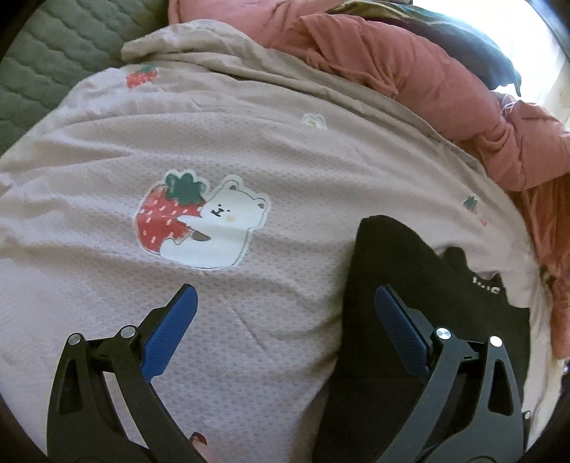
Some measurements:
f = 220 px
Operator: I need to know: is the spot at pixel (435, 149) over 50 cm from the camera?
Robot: no
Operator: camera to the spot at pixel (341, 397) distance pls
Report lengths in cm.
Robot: 10.0 cm
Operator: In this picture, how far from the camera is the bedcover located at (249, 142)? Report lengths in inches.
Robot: 7.6 in
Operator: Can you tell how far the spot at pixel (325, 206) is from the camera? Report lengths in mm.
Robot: 183 mm
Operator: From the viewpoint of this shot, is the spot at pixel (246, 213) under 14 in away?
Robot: yes
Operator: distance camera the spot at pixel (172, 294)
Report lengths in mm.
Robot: 115 mm
